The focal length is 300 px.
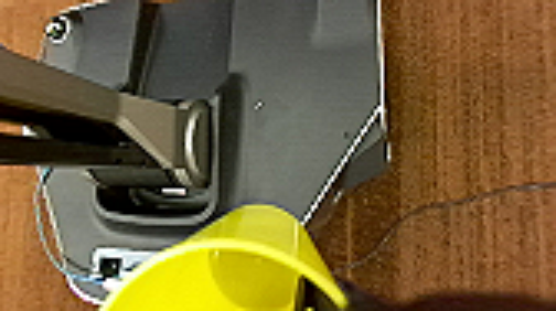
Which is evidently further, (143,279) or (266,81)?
(266,81)

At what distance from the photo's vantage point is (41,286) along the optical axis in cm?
91.0

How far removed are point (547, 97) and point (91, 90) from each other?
2.597ft

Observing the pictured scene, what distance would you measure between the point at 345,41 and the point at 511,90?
0.43m

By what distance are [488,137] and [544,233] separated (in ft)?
0.70

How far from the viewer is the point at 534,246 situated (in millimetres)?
587

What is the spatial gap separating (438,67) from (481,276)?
44.7 centimetres

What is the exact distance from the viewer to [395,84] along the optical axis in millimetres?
678

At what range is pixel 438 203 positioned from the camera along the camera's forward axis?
25.03 inches

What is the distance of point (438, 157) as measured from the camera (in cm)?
64.4

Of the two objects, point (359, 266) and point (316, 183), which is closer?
point (316, 183)

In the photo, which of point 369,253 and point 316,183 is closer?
point 316,183

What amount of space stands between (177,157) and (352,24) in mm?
305

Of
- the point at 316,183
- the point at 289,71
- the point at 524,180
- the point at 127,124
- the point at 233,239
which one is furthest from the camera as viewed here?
the point at 524,180

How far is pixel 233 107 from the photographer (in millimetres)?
452

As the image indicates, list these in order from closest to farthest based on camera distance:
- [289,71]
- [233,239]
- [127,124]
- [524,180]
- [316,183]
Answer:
[233,239] → [127,124] → [316,183] → [289,71] → [524,180]

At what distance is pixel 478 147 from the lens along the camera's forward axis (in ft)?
2.06

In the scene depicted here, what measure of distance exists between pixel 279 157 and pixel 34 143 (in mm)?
265

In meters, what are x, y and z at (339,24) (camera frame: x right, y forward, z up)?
(0.090, 0.435, 0.191)

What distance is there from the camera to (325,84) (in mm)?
426

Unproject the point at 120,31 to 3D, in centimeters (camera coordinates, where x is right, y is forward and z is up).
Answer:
(-28.9, 55.0, 23.0)

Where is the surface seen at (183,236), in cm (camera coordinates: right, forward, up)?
(-13.8, 44.0, -12.0)

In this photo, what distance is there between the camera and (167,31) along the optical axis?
1.848ft
